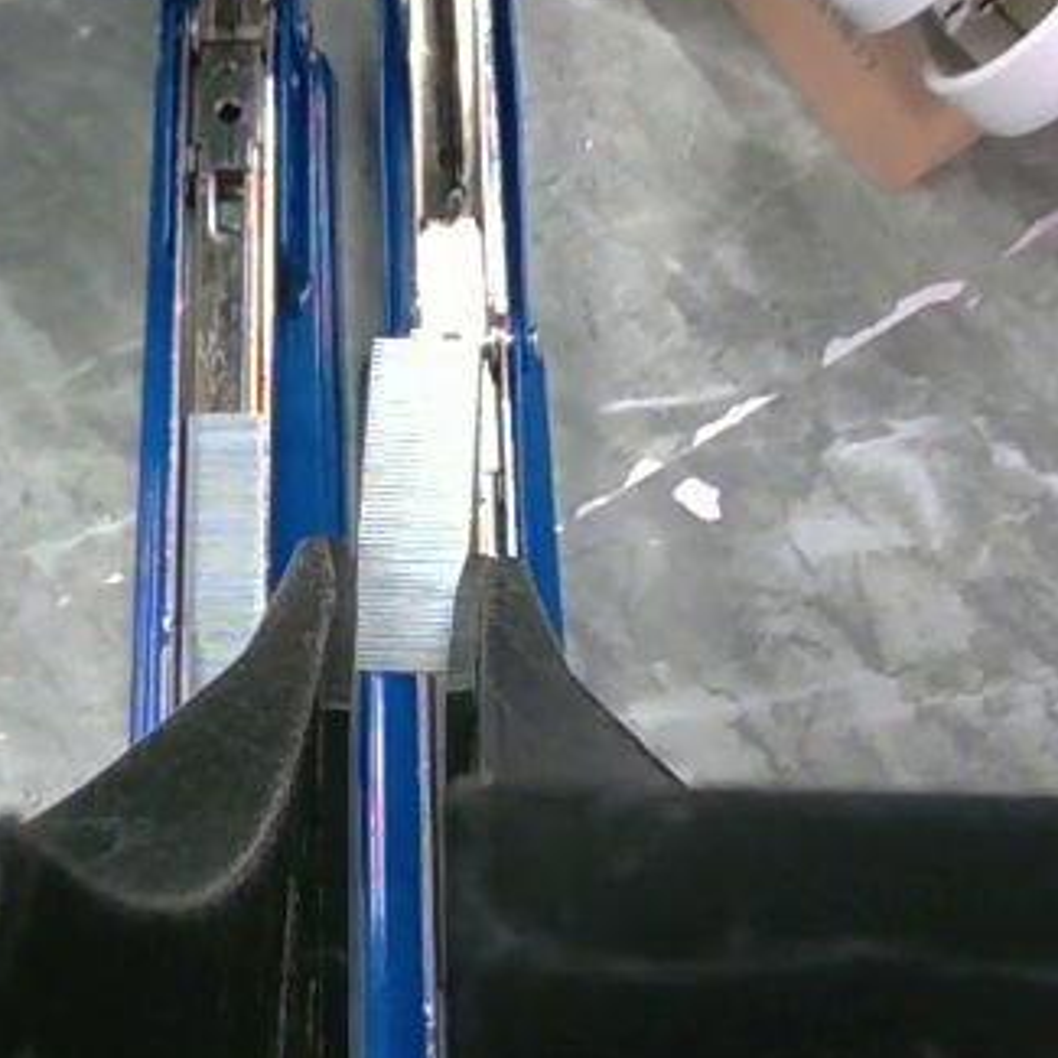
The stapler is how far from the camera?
Approximately 24.4 centimeters.

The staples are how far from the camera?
Approximately 15.6 centimeters.

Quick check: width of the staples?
Probably around 1.3 centimeters.

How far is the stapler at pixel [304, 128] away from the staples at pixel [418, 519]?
Approximately 10.9 centimeters.

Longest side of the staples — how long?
About 3.8 centimeters.

